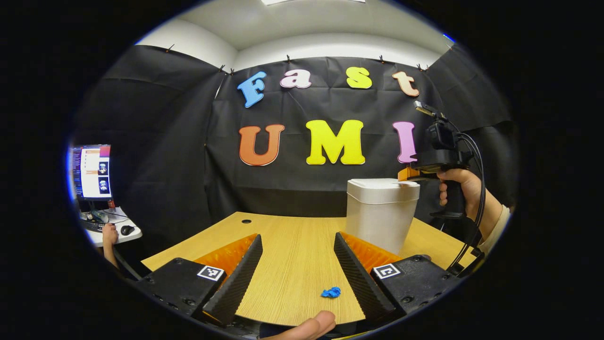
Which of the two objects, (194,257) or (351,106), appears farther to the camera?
(351,106)

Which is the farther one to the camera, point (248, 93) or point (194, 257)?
point (248, 93)

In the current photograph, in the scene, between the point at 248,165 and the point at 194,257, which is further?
the point at 248,165

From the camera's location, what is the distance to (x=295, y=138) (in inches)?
34.15

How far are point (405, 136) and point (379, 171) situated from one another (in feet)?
1.04

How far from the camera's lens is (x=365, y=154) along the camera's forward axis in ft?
2.75

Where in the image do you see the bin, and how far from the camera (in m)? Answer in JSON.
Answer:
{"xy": [381, 212], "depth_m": 0.325}

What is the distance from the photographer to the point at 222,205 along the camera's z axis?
909 millimetres

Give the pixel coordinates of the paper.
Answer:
(331, 292)

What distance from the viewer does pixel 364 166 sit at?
83.6 centimetres

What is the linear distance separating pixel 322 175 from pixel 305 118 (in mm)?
400

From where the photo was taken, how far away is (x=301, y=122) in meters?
0.86

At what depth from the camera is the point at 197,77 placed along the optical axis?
67.8 centimetres

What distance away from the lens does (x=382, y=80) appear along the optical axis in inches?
32.01

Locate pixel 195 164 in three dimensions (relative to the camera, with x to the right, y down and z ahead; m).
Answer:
(-0.692, -0.077, 0.825)

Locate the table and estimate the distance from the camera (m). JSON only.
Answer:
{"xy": [292, 245], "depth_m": 0.491}

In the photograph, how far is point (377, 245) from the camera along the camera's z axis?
0.33 metres

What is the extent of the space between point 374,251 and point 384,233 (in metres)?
0.30

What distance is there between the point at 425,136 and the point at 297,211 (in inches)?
38.48

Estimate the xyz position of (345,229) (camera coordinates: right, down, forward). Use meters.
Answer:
(0.208, 0.285, 0.628)
